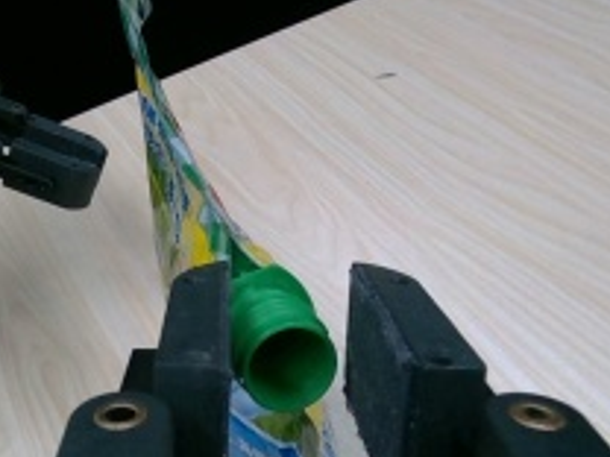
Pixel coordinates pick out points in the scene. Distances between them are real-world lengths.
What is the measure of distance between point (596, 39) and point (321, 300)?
1.054 ft

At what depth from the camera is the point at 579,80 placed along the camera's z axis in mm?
475

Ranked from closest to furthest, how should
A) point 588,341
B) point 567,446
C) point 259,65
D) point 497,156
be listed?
point 567,446, point 588,341, point 497,156, point 259,65

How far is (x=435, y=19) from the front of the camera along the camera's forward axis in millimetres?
544

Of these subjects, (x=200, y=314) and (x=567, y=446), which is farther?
(x=200, y=314)

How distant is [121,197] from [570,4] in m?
0.39

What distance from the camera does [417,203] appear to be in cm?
39.2

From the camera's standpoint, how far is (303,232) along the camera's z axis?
1.241 feet

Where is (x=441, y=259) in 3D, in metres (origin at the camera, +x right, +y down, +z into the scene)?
(0.074, 0.018, 0.361)

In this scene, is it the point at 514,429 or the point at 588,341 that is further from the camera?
the point at 588,341

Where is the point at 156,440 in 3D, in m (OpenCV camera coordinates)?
(-0.015, 0.022, 0.063)

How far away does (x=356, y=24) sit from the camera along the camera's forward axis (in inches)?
21.54

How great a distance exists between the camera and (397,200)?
0.40 metres

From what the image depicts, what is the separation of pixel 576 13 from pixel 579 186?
20.6 cm

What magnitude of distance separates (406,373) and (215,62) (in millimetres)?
472

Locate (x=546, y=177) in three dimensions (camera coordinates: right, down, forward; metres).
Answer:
(0.144, -0.030, 0.405)

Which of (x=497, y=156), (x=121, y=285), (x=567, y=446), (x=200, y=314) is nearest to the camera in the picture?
(x=567, y=446)

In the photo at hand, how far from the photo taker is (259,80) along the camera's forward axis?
494 mm

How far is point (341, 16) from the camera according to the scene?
0.56 meters

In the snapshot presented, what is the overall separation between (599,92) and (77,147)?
1.160 feet

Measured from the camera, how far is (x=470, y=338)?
1.062 ft

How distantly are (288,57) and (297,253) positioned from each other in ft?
0.69
